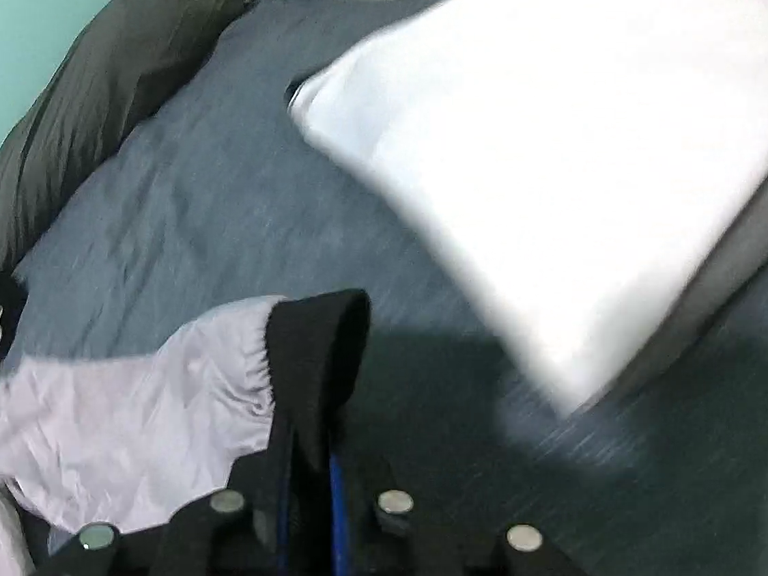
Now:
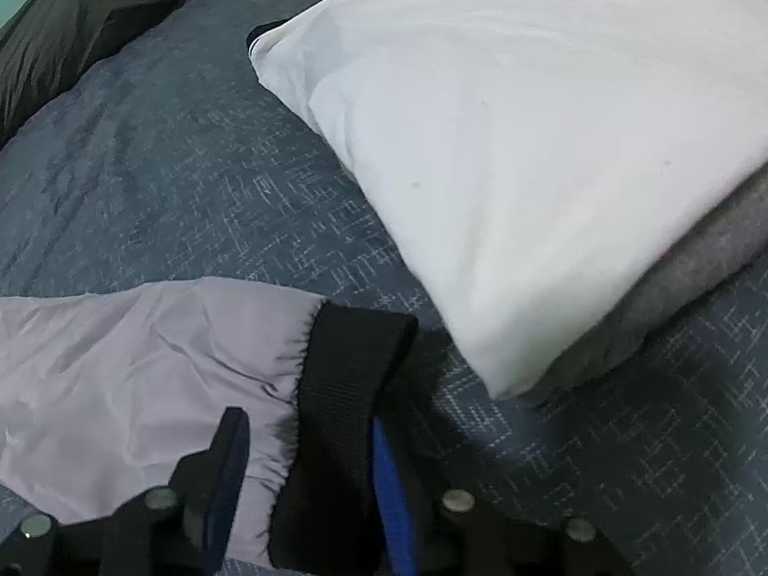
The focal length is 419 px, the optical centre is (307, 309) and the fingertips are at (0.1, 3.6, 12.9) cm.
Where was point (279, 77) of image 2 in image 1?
[329, 132]
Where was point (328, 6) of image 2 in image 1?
[361, 53]
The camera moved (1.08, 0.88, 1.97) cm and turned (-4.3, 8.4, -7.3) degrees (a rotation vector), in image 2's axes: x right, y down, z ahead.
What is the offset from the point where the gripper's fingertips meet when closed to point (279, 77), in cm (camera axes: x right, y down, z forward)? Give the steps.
In image 1: (329, 132)
Lens distortion: too large to triangulate
Estimated depth: about 25.7 cm
Right of the camera: about -1.9 cm
Down from the camera: about -16.0 cm
Offset = (right, down, depth) - fingertips = (-1.9, -16.0, 25.7) - (0.1, 3.6, 12.9) = (-2.0, -19.6, 12.8) cm
Between the fingers? no
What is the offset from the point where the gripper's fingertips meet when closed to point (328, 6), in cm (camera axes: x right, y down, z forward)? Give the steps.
In image 1: (361, 53)
Lens distortion: too large to triangulate
Estimated depth: about 22.0 cm
Right of the camera: about 1.4 cm
Down from the camera: about -19.6 cm
Offset = (right, down, depth) - fingertips = (1.4, -19.6, 22.0) - (0.1, 3.6, 12.9) = (1.3, -23.2, 9.1) cm
Between the fingers? no
